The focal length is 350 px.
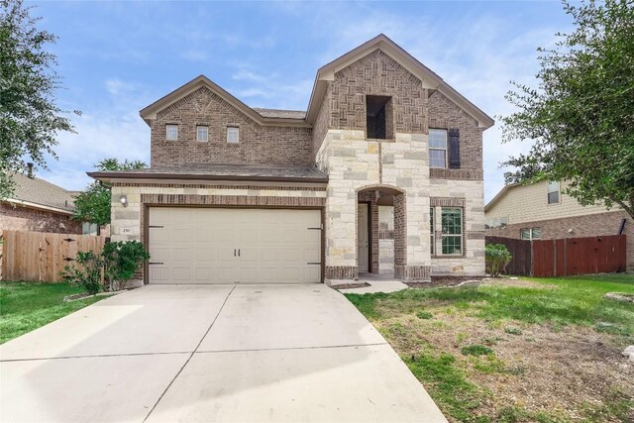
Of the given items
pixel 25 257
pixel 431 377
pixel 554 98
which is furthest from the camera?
pixel 25 257

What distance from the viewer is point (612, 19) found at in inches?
242

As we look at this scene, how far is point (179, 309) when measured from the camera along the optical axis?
755 centimetres

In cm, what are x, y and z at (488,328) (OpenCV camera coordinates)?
(299, 203, 618)

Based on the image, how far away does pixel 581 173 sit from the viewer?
6.58 meters

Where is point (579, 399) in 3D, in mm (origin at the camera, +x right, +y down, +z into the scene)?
(2806, 2016, 3801)

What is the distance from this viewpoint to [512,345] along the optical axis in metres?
5.38

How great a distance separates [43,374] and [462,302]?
24.7 feet

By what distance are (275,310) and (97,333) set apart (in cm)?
318

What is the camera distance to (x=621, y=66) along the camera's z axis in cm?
556

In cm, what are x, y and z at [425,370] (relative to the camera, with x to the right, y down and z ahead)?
(136, 200, 445)

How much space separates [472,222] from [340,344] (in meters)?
10.4

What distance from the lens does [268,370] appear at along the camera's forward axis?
4496 millimetres

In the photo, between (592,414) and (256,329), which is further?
(256,329)

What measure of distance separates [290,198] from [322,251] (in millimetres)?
1975

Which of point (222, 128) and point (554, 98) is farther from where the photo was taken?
point (222, 128)

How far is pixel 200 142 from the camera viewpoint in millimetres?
14117

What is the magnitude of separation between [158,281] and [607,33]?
40.6 feet

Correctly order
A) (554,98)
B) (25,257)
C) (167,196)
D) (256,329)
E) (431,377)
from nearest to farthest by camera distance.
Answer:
(431,377), (256,329), (554,98), (167,196), (25,257)

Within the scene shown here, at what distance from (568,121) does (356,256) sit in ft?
20.7

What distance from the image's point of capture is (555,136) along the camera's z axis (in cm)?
844

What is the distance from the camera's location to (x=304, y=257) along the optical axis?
1141cm

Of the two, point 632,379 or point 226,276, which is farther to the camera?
point 226,276
